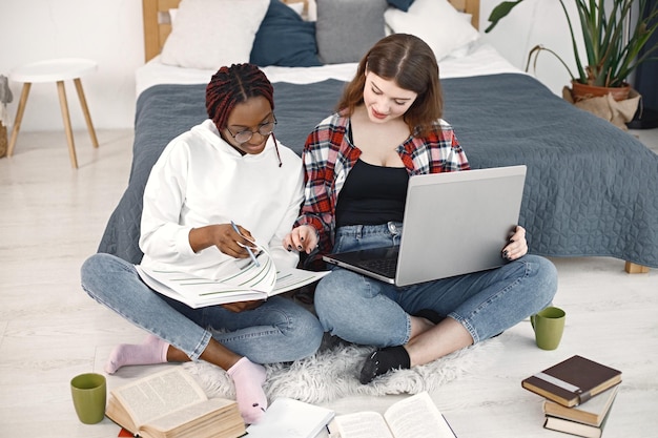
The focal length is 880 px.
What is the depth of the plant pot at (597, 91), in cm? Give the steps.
Edge pixels: (571, 90), (630, 94)
True span ≈ 27.7 cm
Span in pixels = √((630 - 571)² + (94 - 90)²) = 59 px
Distance from the camera = focal length · true span / span in pixels = 880 · 27.7 / 59 = 413.2 cm
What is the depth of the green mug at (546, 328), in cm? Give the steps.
Edge pixels: (548, 306), (548, 350)
True span ≈ 11.8 cm
Span in pixels = 350 - 306 = 44 px
Distance from the camera = focal length · true span / span in pixels = 880 · 11.8 / 44 = 236.0 cm
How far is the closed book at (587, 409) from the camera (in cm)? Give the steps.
Edge pixels: (543, 409), (616, 394)
True span ≈ 16.5 cm
Span in pixels = √((616 - 543)² + (409 - 394)²) = 75 px
Distance from the camera = focal length · true span / span in pixels = 880 · 16.5 / 75 = 193.6 cm
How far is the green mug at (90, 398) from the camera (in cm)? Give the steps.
Edge pixels: (88, 372), (88, 424)
True span ≈ 11.5 cm
Span in pixels = 424 - 372 = 52 px
Distance from the camera = focal length · true span / span in pixels = 880 · 11.5 / 52 = 194.6 cm
